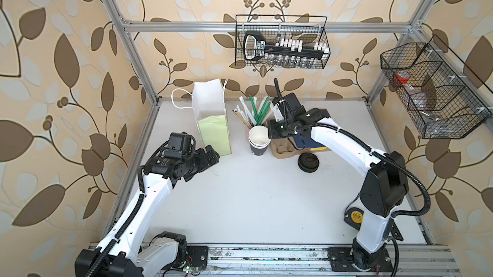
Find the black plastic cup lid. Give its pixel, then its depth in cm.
(308, 162), 96.3 cm
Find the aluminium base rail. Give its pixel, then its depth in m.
(209, 266), 0.739 m
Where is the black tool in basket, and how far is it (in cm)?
(255, 48), 86.1 cm
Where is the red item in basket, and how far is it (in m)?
(400, 76), 0.878 m
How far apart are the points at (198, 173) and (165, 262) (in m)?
0.247
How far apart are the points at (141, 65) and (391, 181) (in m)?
1.096
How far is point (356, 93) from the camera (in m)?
1.229
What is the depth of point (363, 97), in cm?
124.8
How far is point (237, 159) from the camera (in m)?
1.023
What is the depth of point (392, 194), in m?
0.492
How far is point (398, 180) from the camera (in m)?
0.498
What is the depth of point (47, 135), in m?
0.622
